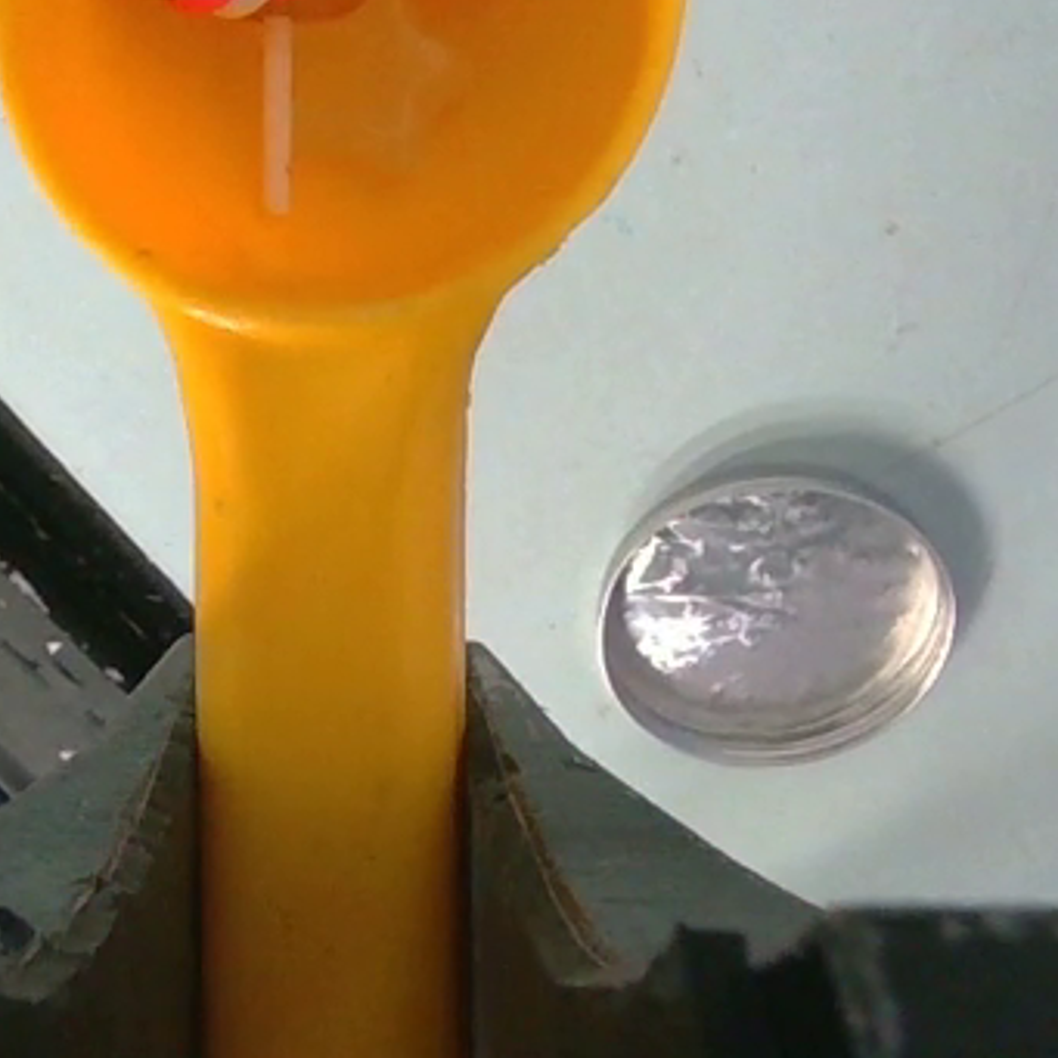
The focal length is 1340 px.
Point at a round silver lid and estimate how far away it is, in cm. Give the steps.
Location: (777, 618)
Endpoints: (603, 618), (954, 618)
Size in pixels = 954 - 603 = 351 px
Actual size ≈ 8.7 cm
Distance from the camera = focal length * actual size / size in pixels = 1340 * 8.7 / 351 = 33.2 cm
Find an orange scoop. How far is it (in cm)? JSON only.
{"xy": [485, 17], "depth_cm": 10.7}
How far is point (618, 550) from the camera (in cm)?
33.7
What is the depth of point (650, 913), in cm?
7.4
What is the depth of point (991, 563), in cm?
33.0
